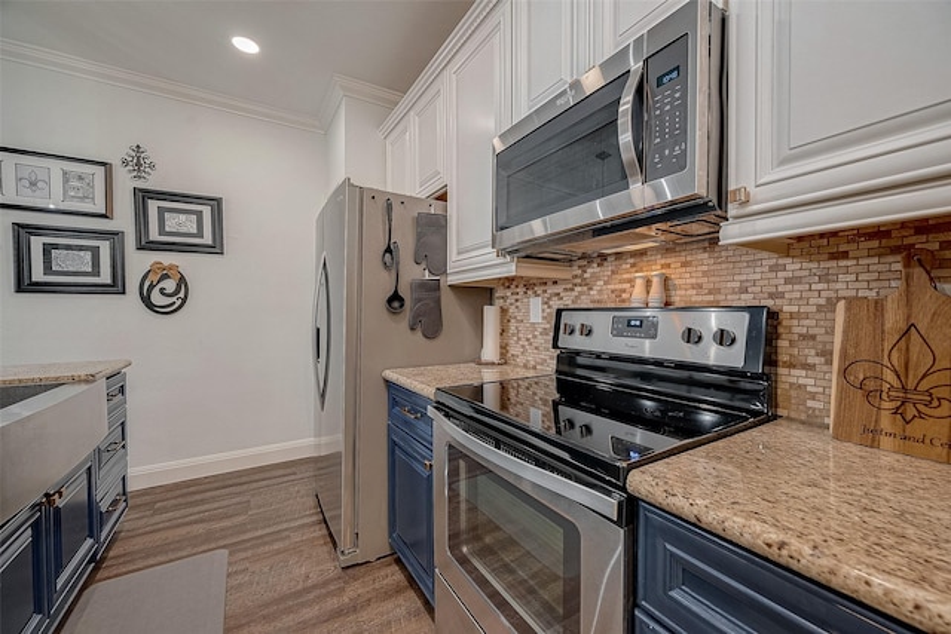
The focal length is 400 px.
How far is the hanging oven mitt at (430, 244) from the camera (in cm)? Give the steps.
Edge pixels: (431, 212), (431, 274)
Physical span ≈ 30.5 cm
Span in the image = 274 - 212 = 62 px
Depth = focal length × physical span / span in the image = 400 × 30.5 / 62 = 196.8 cm
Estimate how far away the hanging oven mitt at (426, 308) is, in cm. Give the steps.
Edge pixels: (426, 278), (426, 338)
Physical span ≈ 29.3 cm
Span in the image = 338 - 278 = 60 px
Depth = focal length × physical span / span in the image = 400 × 29.3 / 60 = 195.3 cm
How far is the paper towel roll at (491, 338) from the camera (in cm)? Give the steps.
Edge pixels: (491, 305), (490, 363)
Physical span ≈ 29.2 cm
Span in the image = √((491 - 490)² + (363 - 305)²) = 58 px
Depth = focal length × physical span / span in the image = 400 × 29.2 / 58 = 201.4 cm
